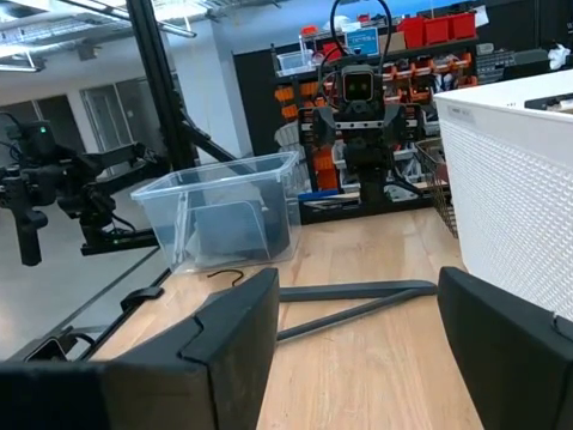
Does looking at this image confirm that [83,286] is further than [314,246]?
Yes

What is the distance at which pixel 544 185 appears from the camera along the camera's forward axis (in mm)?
207

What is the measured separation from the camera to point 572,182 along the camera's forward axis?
0.562ft

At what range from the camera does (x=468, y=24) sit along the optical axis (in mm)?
2338

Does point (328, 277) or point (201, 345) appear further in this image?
point (328, 277)

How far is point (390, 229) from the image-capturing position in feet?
2.217

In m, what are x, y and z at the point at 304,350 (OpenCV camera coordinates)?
(0.020, 0.141, 0.402)

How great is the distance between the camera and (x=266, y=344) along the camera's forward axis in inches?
3.56

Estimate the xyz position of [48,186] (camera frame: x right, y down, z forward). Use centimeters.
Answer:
(-46.3, -5.6, 79.1)

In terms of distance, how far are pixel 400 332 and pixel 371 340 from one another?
3.2 cm

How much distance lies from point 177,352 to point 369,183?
720 millimetres

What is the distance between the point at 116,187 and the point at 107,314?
228.9 cm

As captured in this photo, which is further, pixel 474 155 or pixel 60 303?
pixel 60 303

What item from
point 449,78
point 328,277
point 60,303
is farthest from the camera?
point 60,303

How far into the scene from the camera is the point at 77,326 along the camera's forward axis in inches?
111.13

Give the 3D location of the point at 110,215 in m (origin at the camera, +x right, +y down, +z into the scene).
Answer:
(-0.395, 0.000, 0.906)

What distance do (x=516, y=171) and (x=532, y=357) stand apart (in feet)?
0.739

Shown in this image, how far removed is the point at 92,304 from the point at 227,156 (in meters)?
2.731

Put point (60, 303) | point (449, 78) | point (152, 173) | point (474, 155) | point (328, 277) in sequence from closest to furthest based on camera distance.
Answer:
point (474, 155) < point (328, 277) < point (152, 173) < point (449, 78) < point (60, 303)

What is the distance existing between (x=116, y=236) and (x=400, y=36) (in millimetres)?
2235

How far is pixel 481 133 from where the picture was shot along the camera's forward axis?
300 mm

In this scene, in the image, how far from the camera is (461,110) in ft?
1.112

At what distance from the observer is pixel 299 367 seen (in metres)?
0.379
